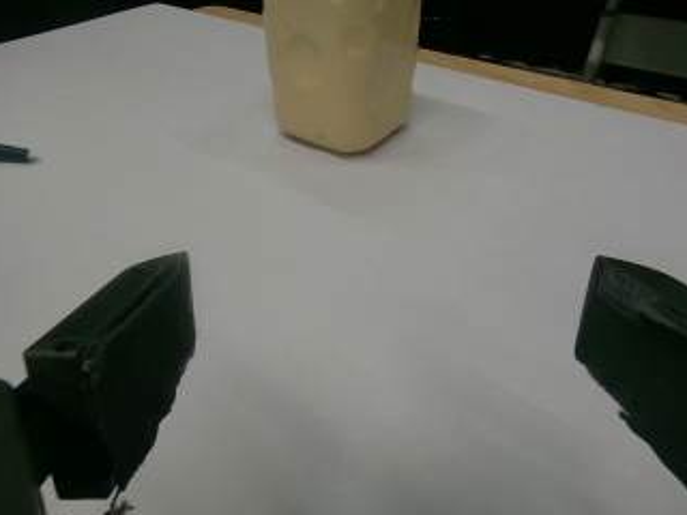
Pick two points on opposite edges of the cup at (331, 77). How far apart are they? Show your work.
Actual span: about 9.7 cm
Edges: (271, 77), (413, 77)
Span in the image = 413 - 271 = 142 px
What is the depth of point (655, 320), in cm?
7.2
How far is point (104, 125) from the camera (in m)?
0.37
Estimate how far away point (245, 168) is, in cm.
31.9
